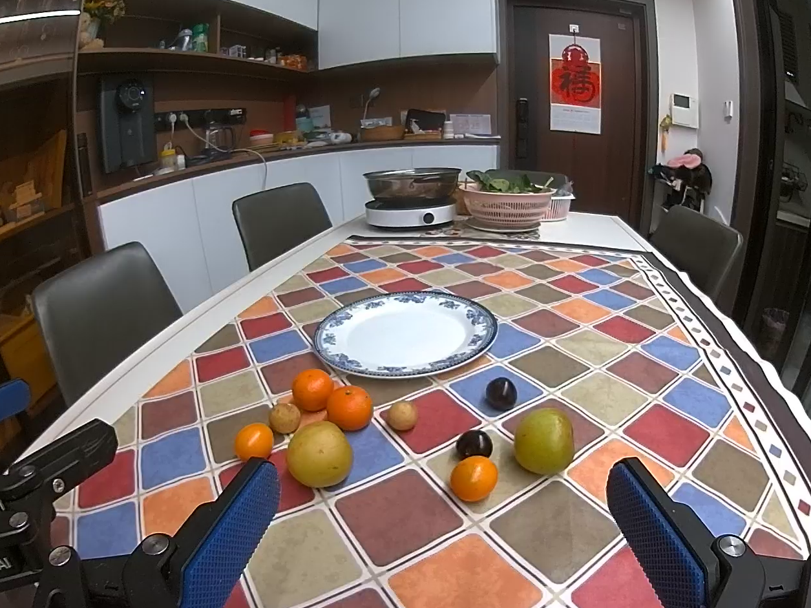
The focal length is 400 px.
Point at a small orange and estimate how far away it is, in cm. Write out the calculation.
Location: (349, 408)
Edge pixels: (326, 408), (372, 408)
Apparent size = 372 - 326 = 46 px
Physical size ~ 3.9 cm
Distance = focal length * physical size / apparent size = 400 * 3.9 / 46 = 33.9 cm
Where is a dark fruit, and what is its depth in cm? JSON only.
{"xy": [475, 443], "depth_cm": 28.9}
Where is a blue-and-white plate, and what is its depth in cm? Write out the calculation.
Location: (392, 335)
Edge pixels: (314, 340), (496, 329)
Apparent size = sqrt((496 - 314)**2 + (340 - 329)**2) = 182 px
Physical size ~ 21.4 cm
Distance = focal length * physical size / apparent size = 400 * 21.4 / 182 = 47.0 cm
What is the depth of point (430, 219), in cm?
95.3
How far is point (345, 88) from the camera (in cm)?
209.0
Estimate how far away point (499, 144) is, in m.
2.014
